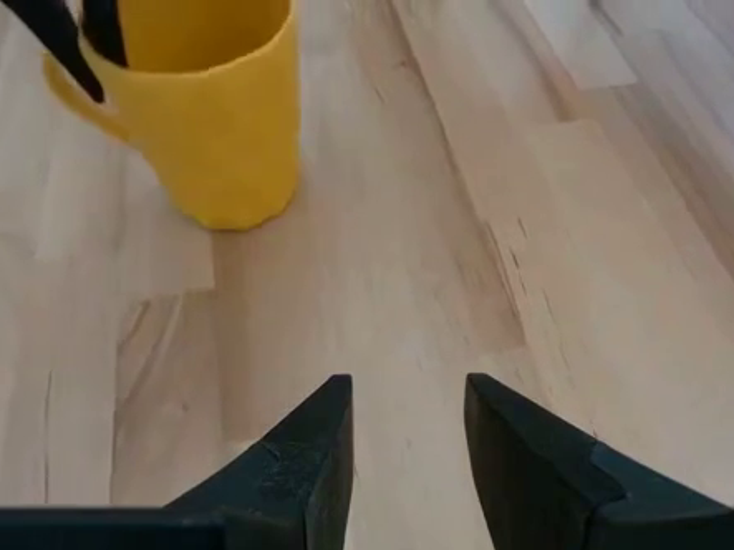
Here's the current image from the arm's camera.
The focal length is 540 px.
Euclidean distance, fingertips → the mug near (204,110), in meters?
0.158m
